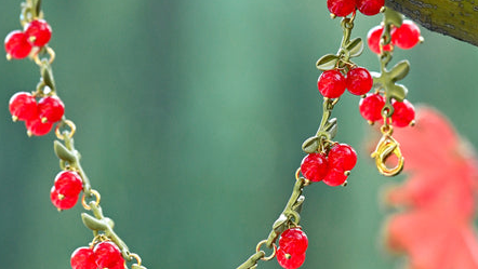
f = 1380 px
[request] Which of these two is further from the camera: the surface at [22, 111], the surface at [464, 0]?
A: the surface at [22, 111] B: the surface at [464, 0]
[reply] A
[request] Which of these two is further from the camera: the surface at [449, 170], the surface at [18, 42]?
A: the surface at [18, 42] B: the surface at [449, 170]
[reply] B
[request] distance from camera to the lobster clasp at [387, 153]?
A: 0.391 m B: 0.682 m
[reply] A
